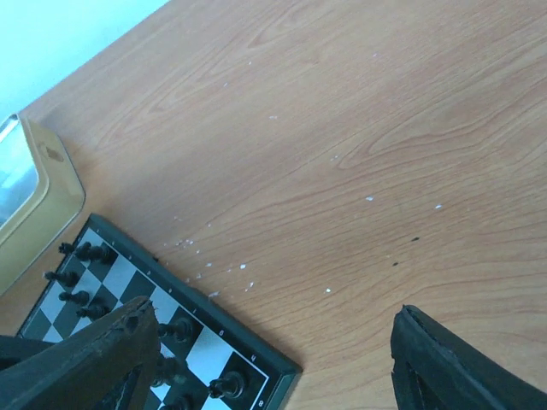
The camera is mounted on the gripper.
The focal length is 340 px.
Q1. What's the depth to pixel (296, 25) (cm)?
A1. 35.8 centimeters

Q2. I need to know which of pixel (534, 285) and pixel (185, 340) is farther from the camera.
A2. Pixel (185, 340)

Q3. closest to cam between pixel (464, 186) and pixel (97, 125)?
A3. Pixel (464, 186)

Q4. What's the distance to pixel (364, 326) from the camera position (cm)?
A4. 22.4 centimeters

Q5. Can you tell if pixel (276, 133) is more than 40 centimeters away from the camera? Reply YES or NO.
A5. NO

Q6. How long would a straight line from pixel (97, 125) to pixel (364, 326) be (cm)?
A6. 42.3 centimeters

